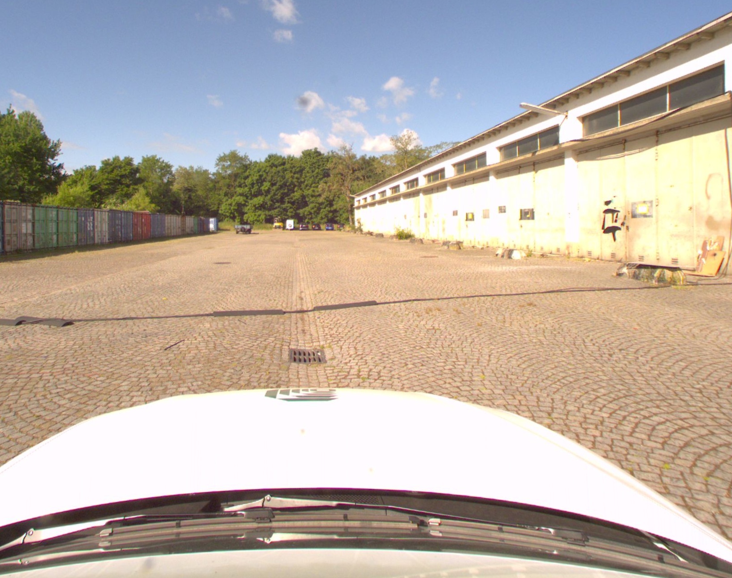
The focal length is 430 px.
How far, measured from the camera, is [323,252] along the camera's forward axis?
74.5ft

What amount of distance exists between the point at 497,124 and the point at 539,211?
4598mm

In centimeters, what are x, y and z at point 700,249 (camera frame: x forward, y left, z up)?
(1187, -783, 106)

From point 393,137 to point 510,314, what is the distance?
71252 mm

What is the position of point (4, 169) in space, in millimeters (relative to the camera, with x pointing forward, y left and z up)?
(37241, 36306, 11475)

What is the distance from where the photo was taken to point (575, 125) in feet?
51.1

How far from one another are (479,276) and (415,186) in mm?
25445

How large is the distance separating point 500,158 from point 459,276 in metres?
12.1

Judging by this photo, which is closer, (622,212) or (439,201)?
(622,212)

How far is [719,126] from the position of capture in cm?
1104

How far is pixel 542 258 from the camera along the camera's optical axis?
16.1 meters

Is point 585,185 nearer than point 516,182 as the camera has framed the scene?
Yes

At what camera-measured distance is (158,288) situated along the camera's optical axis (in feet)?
31.3

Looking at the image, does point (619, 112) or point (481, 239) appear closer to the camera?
point (619, 112)

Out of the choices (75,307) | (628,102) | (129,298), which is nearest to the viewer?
(75,307)

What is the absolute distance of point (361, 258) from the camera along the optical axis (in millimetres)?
17971

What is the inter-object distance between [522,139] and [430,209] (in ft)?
42.9

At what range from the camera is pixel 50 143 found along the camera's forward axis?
4788 centimetres

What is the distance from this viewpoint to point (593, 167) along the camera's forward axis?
1525 cm

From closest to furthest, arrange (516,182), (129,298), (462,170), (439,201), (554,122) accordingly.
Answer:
(129,298) → (554,122) → (516,182) → (462,170) → (439,201)

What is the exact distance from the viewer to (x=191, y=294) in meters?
8.93

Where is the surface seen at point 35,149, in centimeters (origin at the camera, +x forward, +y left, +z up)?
(4425, 3918, 1594)

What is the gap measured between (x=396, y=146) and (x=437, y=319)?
70872 mm
